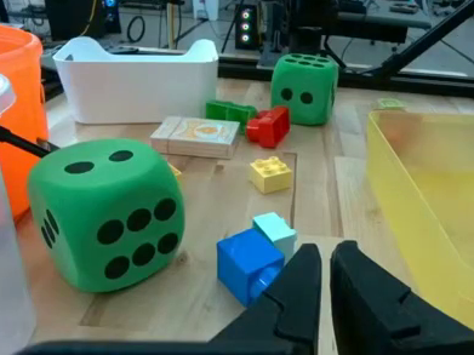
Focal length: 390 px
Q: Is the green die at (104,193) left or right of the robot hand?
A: The answer is left.
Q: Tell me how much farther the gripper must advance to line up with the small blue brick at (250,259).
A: 13.3 cm or so.
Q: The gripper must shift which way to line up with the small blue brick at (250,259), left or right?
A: From what I can see, left.
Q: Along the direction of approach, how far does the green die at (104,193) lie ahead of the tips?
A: 12.1 cm.
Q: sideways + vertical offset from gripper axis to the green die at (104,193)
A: The in-plane displacement from the gripper axis to the green die at (104,193) amounts to 11.9 cm left and 2.6 cm down.
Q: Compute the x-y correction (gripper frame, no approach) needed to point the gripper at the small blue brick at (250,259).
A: The gripper should go 3.5 cm left and 7.8 cm down.
